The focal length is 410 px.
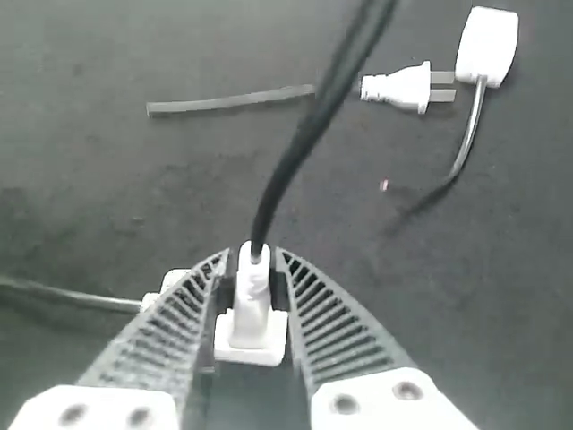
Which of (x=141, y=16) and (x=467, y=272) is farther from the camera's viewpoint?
(x=141, y=16)

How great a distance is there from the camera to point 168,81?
256mm

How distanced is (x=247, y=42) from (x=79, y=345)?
21.2cm

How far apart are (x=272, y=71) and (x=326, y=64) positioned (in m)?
0.035

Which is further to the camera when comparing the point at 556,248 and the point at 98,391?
the point at 556,248

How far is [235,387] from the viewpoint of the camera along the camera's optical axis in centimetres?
15.3

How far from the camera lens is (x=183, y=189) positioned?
20.7 cm

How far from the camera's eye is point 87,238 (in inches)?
7.52

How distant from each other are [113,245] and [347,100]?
6.03 inches

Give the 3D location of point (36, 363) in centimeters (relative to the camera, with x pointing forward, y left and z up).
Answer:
(15.9, 9.5, -6.0)

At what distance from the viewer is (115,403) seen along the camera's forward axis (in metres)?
0.072

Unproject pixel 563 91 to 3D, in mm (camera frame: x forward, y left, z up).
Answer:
(248, -172, 71)

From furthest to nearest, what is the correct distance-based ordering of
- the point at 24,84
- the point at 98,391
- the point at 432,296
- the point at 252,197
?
the point at 24,84, the point at 252,197, the point at 432,296, the point at 98,391

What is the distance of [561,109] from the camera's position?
0.783ft

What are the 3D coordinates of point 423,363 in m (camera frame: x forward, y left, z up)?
(0.158, -0.055, -0.060)

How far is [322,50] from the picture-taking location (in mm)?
272

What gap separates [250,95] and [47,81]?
129mm

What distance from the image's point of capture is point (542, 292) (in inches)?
6.85

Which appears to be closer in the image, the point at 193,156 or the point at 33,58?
the point at 193,156

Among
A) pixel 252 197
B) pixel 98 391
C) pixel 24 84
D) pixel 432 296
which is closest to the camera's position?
pixel 98 391

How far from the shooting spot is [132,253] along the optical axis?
0.186 meters

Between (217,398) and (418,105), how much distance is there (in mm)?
187

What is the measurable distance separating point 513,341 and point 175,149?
18.3 cm
